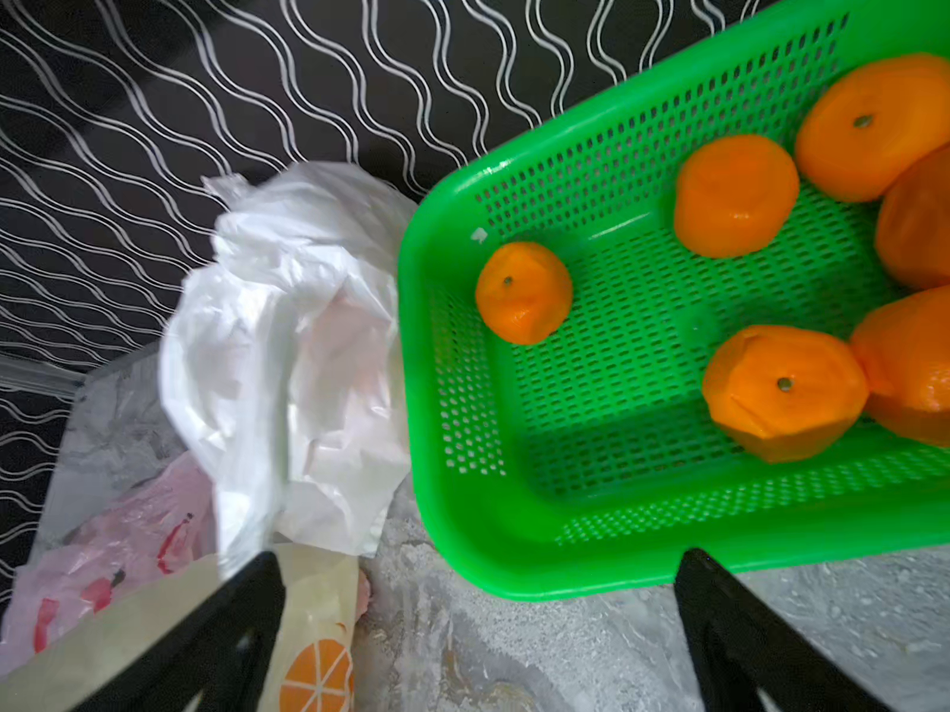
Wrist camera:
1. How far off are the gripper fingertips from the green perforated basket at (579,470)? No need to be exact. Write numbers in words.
two hundred nine millimetres
